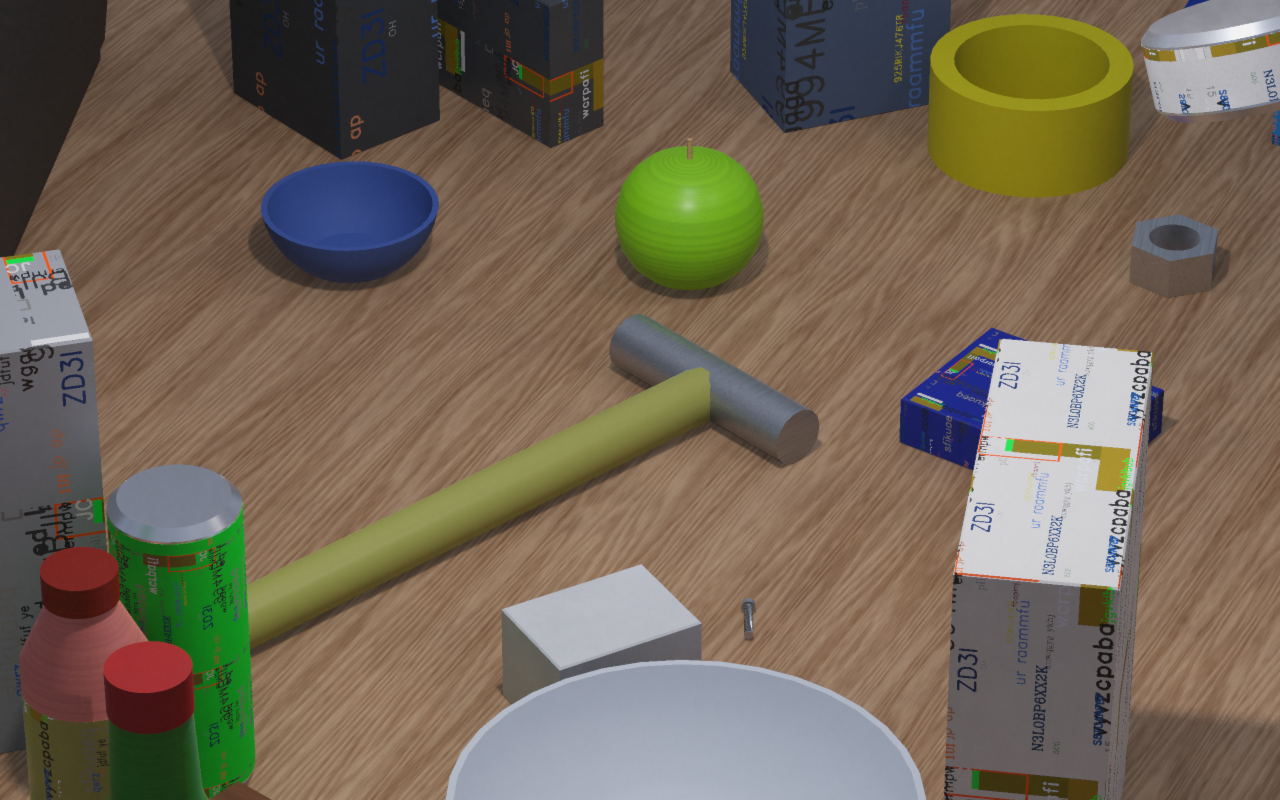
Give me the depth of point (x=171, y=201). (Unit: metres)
2.38
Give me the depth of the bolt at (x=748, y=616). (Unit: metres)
2.07
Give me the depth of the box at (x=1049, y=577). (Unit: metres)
1.76
